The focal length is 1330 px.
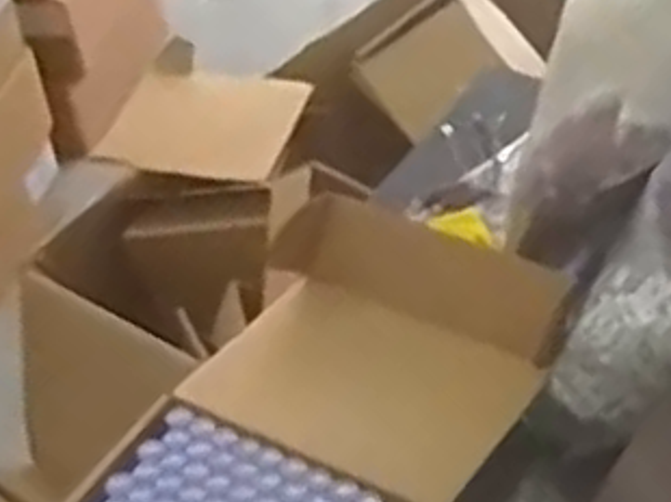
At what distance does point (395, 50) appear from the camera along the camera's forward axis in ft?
4.682

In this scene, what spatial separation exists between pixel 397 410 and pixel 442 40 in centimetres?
76.4

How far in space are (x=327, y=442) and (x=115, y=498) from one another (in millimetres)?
129

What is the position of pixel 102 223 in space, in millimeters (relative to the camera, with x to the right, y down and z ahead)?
(-219, -25, 1281)

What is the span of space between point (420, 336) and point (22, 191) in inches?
45.06

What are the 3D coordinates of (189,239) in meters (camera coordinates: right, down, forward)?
(-0.136, -0.010, 1.268)

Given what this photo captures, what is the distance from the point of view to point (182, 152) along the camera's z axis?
133.7cm

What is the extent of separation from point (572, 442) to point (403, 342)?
111 mm

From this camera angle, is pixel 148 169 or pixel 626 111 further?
pixel 148 169

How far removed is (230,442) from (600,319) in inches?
7.89

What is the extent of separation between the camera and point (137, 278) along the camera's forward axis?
126.9cm

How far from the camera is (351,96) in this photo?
1425 mm

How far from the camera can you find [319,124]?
4.670ft

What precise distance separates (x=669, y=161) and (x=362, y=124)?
746mm

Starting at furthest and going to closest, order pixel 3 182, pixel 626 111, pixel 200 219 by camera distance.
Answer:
1. pixel 3 182
2. pixel 200 219
3. pixel 626 111

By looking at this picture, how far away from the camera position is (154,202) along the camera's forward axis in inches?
50.48

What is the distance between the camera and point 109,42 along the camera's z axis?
195.7cm

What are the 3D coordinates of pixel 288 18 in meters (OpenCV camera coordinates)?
(-0.073, -0.375, 2.192)

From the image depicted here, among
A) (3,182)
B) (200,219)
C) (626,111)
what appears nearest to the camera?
(626,111)

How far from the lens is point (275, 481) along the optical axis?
0.661m

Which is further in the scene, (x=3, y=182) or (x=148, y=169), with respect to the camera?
(x=3, y=182)

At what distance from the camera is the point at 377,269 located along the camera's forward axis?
77.1cm

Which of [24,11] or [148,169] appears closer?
[148,169]
